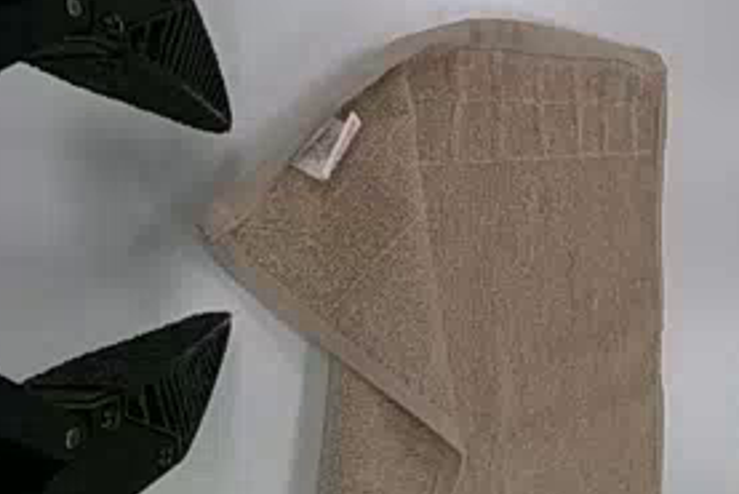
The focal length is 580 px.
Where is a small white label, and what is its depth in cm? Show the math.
Pixel: (329, 148)
Endpoints: (306, 175), (348, 113)
Size in the image = √((348 - 306)² + (175 - 113)²) = 75 px
True size ≈ 3.2 cm
Distance = focal length × true size / size in the image = 580 × 3.2 / 75 = 24.7 cm
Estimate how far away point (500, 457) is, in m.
0.30
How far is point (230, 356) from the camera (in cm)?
21.9
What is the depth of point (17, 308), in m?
0.18
